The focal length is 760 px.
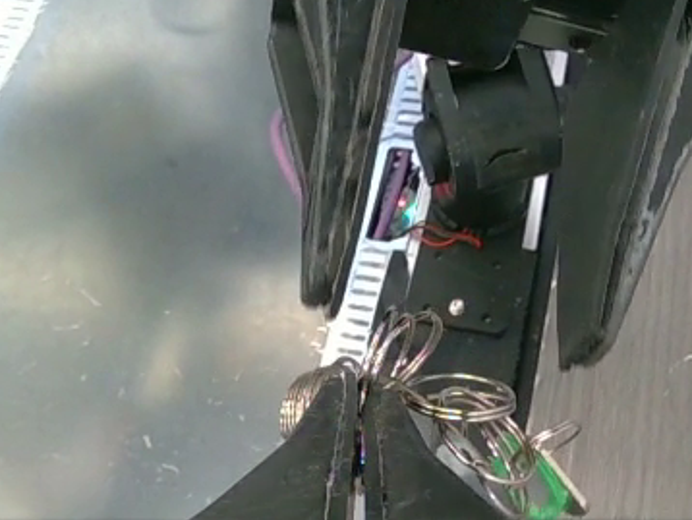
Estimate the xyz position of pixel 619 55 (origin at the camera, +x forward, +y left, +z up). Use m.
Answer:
(0.163, -0.059, 0.044)

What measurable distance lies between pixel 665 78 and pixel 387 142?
0.440 meters

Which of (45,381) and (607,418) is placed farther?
(45,381)

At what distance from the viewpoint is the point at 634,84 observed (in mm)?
151

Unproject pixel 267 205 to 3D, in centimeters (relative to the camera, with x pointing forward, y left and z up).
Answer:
(56.8, 5.8, 4.0)

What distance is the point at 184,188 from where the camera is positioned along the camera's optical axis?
58.6 cm

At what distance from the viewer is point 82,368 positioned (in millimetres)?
530

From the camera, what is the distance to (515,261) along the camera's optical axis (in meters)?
0.513

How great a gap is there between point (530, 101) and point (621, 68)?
0.264 m

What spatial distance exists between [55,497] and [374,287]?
253 millimetres

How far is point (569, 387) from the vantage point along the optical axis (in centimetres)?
47.6

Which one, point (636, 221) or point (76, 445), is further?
point (76, 445)

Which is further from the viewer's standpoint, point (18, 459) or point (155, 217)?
point (155, 217)

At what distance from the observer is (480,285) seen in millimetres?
510

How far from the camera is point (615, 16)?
0.172m

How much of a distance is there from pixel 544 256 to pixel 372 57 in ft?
1.340

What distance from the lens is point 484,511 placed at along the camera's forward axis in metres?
0.084

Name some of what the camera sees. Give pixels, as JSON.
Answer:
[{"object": "green key", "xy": [551, 480]}]
